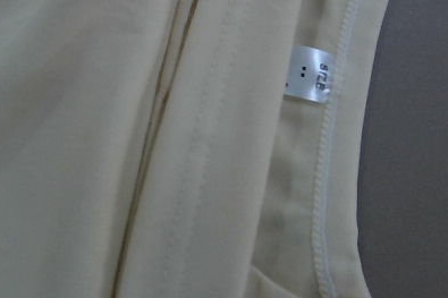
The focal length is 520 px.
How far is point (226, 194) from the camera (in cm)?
17.6
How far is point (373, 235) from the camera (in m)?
0.19
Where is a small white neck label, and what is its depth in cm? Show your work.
Pixel: (310, 65)
Opposite edges: (305, 98), (315, 48)
Size in pixels = sqrt((315 - 305)**2 + (98 - 48)**2) = 51 px
True size ~ 2.0 cm
Depth = focal length * true size / size in pixels = 520 * 2.0 / 51 = 20.4 cm
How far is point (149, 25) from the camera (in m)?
0.19
